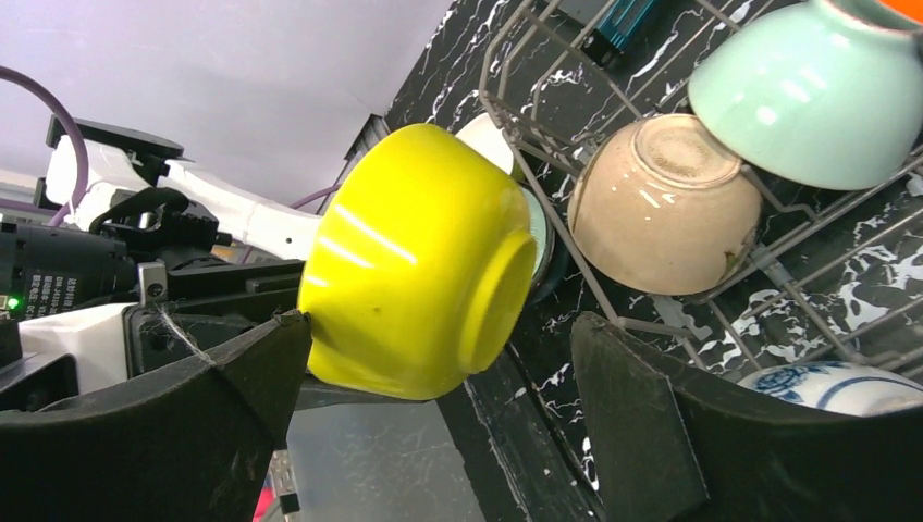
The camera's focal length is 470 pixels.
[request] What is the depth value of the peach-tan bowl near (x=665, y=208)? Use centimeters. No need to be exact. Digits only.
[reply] 25
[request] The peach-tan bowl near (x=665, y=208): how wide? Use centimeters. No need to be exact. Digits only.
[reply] 11
